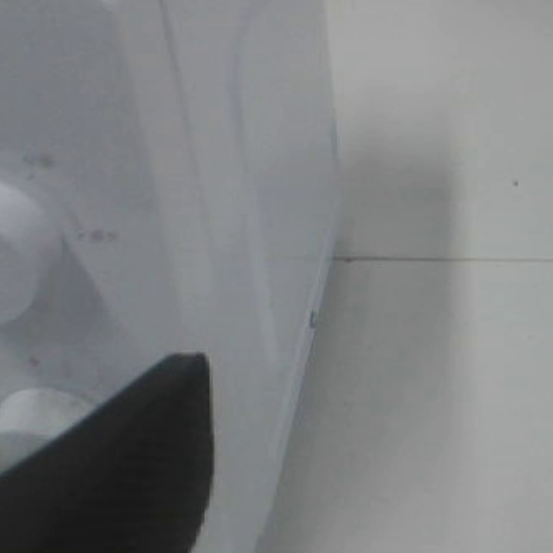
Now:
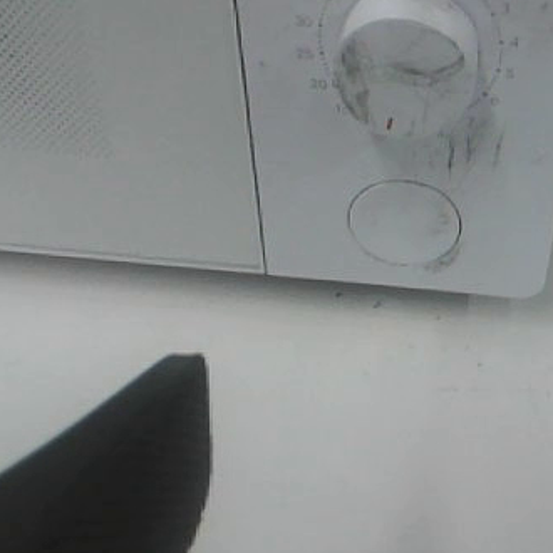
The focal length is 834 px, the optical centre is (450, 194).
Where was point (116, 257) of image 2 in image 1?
out of view
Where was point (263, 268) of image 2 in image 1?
out of view
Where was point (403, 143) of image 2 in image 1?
hidden
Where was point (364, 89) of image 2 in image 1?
hidden
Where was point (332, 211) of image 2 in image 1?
hidden
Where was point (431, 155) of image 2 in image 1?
hidden
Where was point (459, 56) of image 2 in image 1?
hidden
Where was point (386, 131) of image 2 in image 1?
hidden
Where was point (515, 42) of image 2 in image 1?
hidden
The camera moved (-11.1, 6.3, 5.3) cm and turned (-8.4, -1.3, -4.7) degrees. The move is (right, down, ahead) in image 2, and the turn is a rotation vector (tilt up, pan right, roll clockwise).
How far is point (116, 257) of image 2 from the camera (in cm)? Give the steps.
In image 1: out of view, so can't triangulate
Estimated depth ≈ 28.1 cm
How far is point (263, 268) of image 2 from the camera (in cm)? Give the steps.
In image 1: out of view, so can't triangulate
Estimated depth ≈ 27.9 cm
